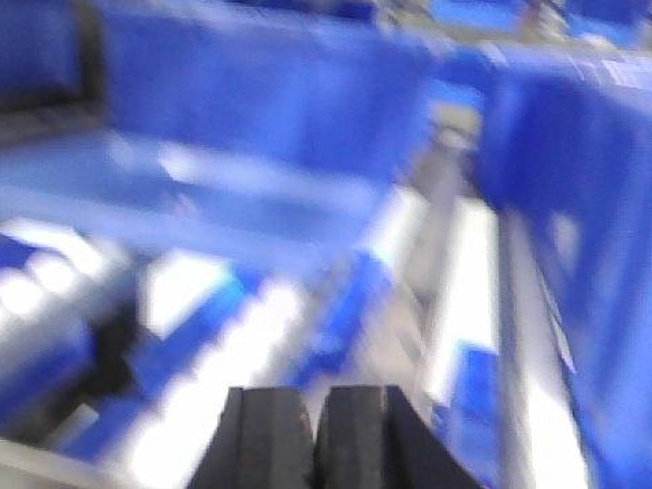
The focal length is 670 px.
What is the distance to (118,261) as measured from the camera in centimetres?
48.3

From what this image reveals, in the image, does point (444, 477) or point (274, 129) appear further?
point (274, 129)

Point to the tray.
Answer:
[174, 191]

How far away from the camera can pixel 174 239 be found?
459 millimetres

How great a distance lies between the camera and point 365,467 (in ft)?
0.298

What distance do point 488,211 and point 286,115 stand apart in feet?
0.848

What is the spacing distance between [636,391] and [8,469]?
0.268 meters

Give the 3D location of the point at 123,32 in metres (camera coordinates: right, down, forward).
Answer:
(-0.209, -0.220, 0.699)

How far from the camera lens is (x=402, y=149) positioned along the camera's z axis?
673mm

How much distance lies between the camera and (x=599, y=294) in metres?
0.358

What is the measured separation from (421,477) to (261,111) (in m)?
0.629

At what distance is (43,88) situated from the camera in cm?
82.4

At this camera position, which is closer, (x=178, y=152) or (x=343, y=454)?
(x=343, y=454)

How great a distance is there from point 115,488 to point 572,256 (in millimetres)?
345

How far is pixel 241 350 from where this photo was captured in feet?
1.234

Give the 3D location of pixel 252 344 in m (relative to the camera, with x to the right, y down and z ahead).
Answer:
(-0.042, 0.057, 0.382)

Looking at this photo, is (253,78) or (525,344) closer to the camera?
(525,344)

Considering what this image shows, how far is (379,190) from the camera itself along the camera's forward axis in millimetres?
680
